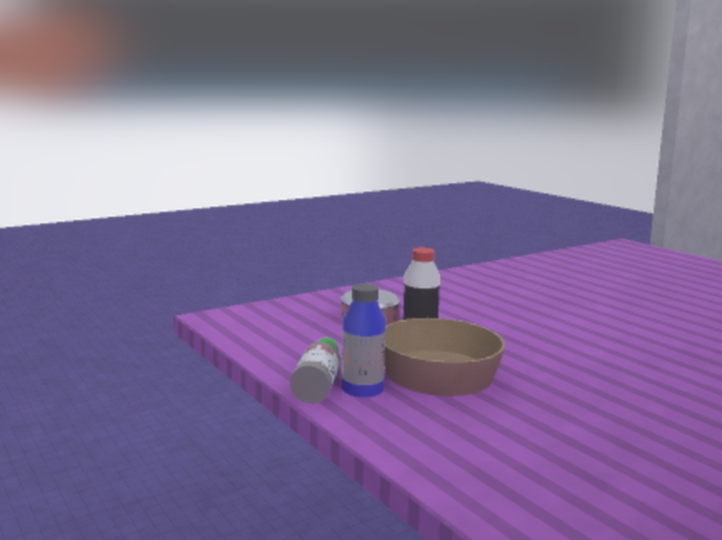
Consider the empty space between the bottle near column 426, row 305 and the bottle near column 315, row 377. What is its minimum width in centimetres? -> 15.8
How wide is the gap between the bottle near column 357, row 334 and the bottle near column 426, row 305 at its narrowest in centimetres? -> 17.1
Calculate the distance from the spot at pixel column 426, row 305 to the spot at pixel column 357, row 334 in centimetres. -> 22.5
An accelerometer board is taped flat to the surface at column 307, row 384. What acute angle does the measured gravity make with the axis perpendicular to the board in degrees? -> 90
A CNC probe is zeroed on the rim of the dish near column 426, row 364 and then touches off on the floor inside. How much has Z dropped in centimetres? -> 4.0
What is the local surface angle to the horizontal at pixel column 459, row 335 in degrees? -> 76
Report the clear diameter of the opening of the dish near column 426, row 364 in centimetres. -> 14.3
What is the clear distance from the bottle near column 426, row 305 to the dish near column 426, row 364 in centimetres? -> 5.4
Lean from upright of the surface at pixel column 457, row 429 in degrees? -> 90
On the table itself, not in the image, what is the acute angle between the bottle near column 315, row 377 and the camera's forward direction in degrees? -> 7
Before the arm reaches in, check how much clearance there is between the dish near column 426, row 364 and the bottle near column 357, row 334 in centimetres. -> 0.7
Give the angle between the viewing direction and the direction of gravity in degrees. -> 75
